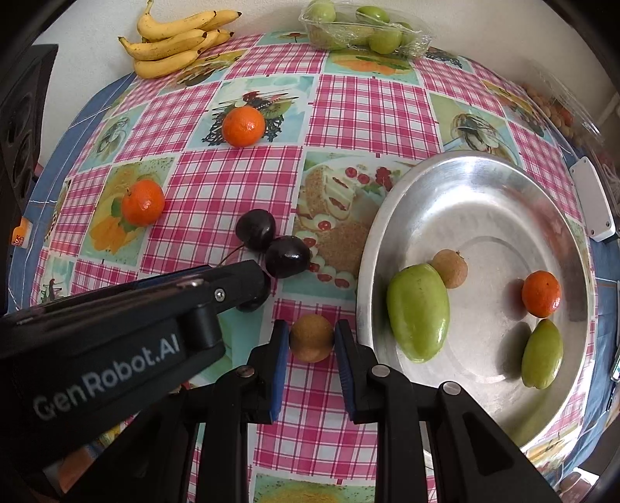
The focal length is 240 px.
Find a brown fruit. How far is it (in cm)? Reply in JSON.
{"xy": [311, 337], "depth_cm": 12.0}
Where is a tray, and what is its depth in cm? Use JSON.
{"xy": [484, 186], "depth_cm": 14.6}
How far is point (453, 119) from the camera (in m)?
0.181
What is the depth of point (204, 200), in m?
0.173
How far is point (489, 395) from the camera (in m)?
0.119
